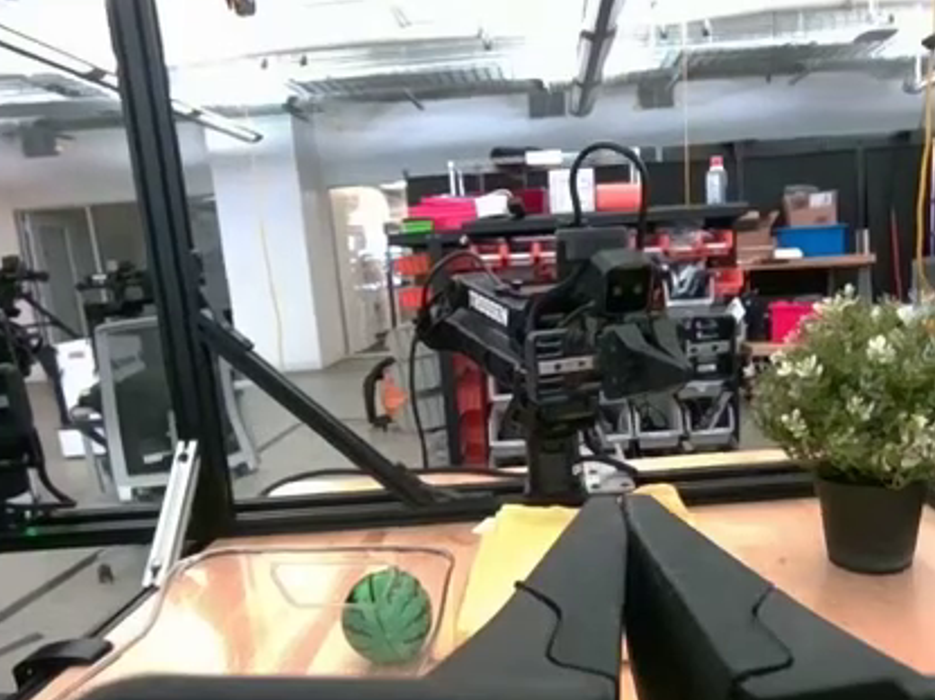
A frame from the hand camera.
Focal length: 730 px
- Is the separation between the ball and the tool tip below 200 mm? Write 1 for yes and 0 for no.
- 0
